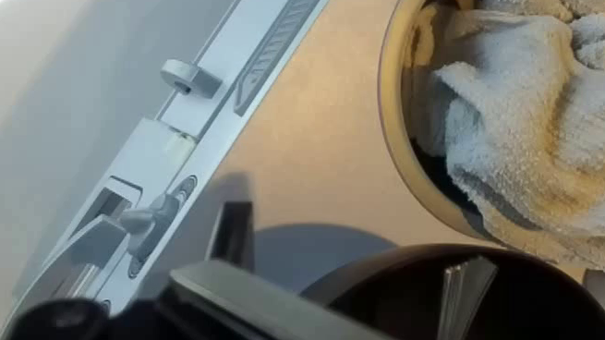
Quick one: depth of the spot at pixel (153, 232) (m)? approximately 0.316m
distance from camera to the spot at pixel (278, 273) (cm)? approximately 31.0cm
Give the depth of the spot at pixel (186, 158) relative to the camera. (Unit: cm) approximately 38.0cm
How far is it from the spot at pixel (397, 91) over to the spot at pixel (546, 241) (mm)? approximately 106mm
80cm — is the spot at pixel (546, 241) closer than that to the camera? yes
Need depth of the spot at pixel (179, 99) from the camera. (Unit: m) approximately 0.527m
